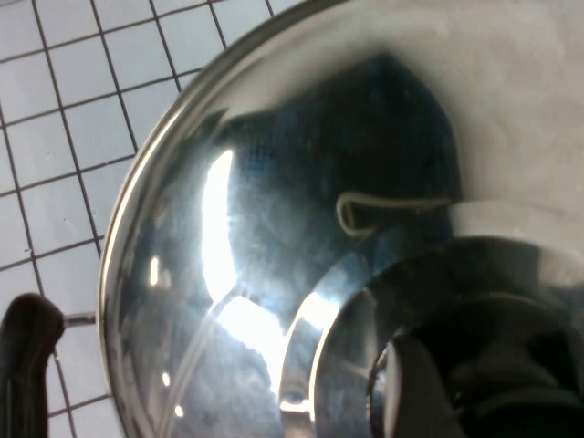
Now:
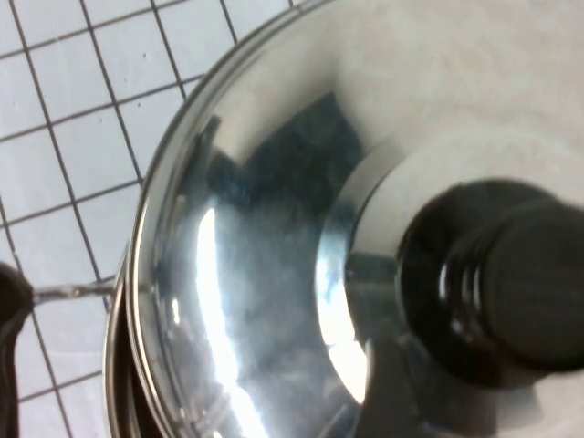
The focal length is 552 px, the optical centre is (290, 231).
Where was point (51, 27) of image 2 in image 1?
[104, 151]
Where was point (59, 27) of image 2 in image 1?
[111, 151]
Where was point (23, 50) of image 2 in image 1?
[77, 171]
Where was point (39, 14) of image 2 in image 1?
[94, 139]
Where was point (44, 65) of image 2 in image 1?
[95, 184]
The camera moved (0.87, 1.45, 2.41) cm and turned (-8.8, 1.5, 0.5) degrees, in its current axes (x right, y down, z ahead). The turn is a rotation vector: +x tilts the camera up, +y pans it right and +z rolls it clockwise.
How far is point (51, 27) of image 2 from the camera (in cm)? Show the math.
Match in image 1: (104, 151)
Lens distortion: small
Corrected for the turn = (104, 151) rotated by (8.8, -1.5, -0.5) degrees = (80, 62)
Parallax in y = 62 - 27 = 35 px
Pixels from centre = 62 - 231 = -169 px
Depth = (focal length · move down - pixels from centre · move ahead) / parallax = (552 · 1.45 - (-169) · 2.41) / 35 = (800.4 - (-407.29)) / 35 = 1207.69 / 35 = 34.5 cm
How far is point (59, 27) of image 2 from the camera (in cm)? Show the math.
Match in image 1: (111, 151)
Lens distortion: small
Corrected for the turn = (111, 151) rotated by (8.8, -1.5, -0.5) degrees = (87, 62)
Parallax in y = 62 - 27 = 35 px
Pixels from centre = 62 - 231 = -169 px
Depth = (focal length · move down - pixels from centre · move ahead) / parallax = (552 · 1.45 - (-169) · 2.41) / 35 = (800.4 - (-407.29)) / 35 = 1207.69 / 35 = 34.5 cm
